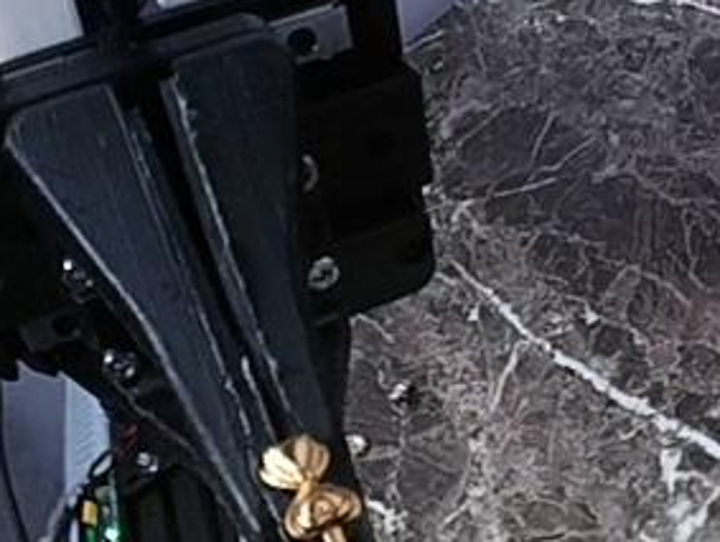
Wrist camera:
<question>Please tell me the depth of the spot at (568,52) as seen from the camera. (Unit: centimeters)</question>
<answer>55.7 centimeters from the camera.</answer>
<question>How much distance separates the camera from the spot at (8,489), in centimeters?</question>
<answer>62.8 centimeters.</answer>
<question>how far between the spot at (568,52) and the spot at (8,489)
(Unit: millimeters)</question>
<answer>Somewhere around 523 millimeters.</answer>
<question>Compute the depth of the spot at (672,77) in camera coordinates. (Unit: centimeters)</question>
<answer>Depth: 47.7 centimeters.</answer>
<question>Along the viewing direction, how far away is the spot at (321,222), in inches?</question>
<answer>Around 6.5 inches.</answer>
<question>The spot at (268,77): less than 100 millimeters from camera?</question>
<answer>nope</answer>
